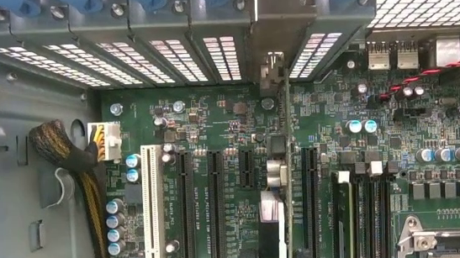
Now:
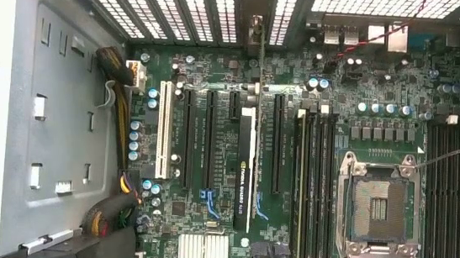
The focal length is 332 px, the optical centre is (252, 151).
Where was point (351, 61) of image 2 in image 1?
[408, 92]
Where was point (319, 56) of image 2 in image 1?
[362, 89]
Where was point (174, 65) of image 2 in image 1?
[157, 119]
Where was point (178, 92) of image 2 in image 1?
[166, 157]
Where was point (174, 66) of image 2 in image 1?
[157, 121]
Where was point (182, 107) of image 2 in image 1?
[174, 174]
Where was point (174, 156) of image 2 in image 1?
[170, 245]
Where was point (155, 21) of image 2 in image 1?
[117, 70]
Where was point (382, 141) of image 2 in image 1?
[456, 199]
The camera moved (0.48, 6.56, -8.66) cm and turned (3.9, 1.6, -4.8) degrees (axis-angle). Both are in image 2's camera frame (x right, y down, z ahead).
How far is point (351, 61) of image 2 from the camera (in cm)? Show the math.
Match in image 1: (408, 92)
Lens distortion: small
Corrected for the turn = (408, 92) rotated by (-3.9, -1.6, 4.8) degrees = (399, 128)
Shift in y = 128 − 61 = 67 px
Pixels from centre = 128 − 151 = -23 px
Depth = (focal length × move down − pixels from centre × move ahead) / shift = (332 × 6.56 − (-23) × (-8.66)) / 67 = (2177.92 − 199.18) / 67 = 1978.74 / 67 = 29.5 cm
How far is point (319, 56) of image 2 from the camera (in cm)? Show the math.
Match in image 1: (362, 89)
Lens distortion: small
Corrected for the turn = (362, 89) rotated by (-3.9, -1.6, 4.8) degrees = (355, 121)
Shift in y = 121 − 56 = 65 px
Pixels from centre = 121 − 151 = -30 px
Depth = (focal length × move down − pixels from centre × move ahead) / shift = (332 × 6.56 − (-30) × (-8.66)) / 65 = (2177.92 − 259.8) / 65 = 1918.12 / 65 = 29.5 cm
